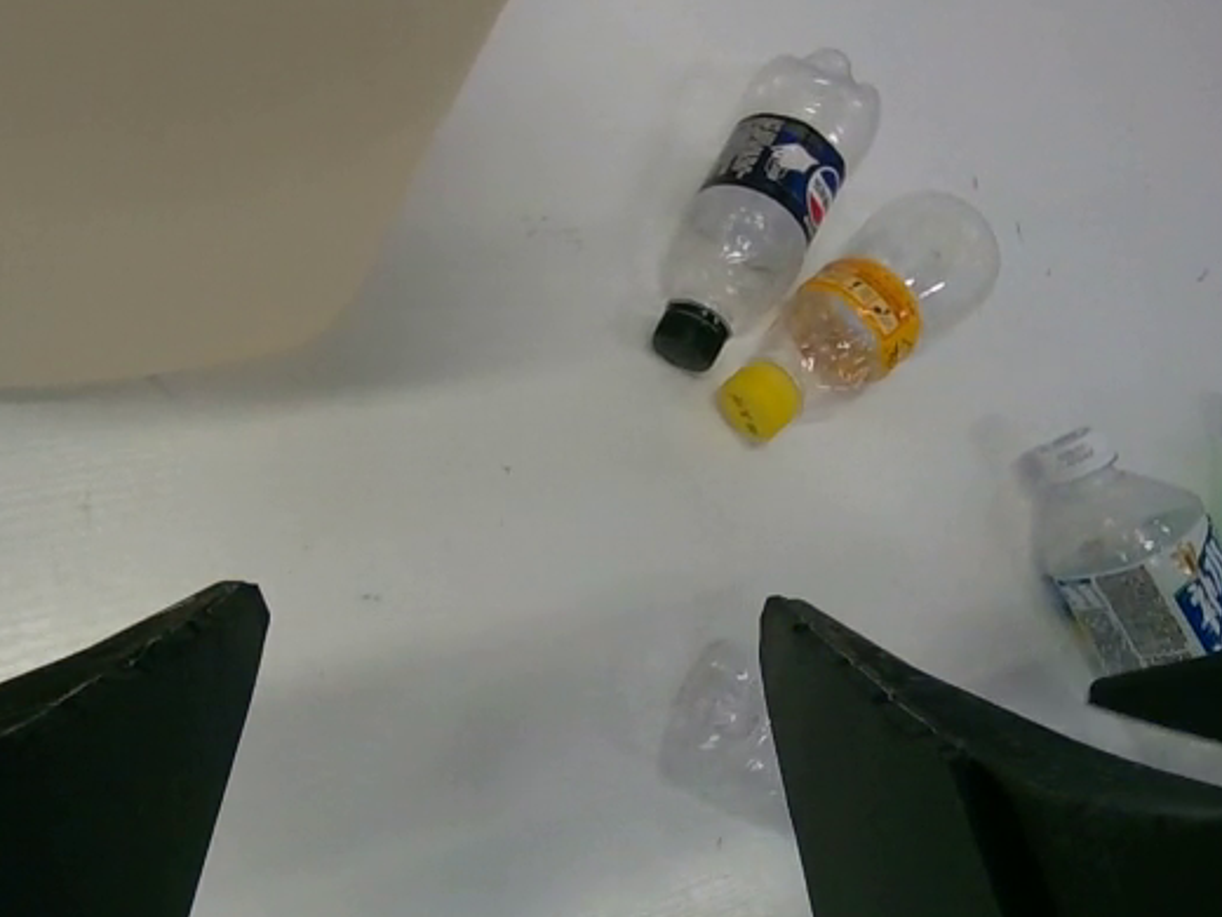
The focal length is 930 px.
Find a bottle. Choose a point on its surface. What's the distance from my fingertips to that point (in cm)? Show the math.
Where the fingertips would meet: at (505, 610), depth ≈ 14.9 cm
Bottle: at (807, 128), depth ≈ 39.7 cm
Forward = object depth − fingertip depth = 39.7 − 14.9 = 24.8 cm
Right of the fingertips ≈ 12.0 cm
Down from the fingertips ≈ -18.1 cm
Distance = √(forward² + right² + down²) = √(24.8² + 12.0² + (-18.1)²) = 33.0 cm
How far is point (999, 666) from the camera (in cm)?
45.3
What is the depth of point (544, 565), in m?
0.381
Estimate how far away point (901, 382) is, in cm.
46.6
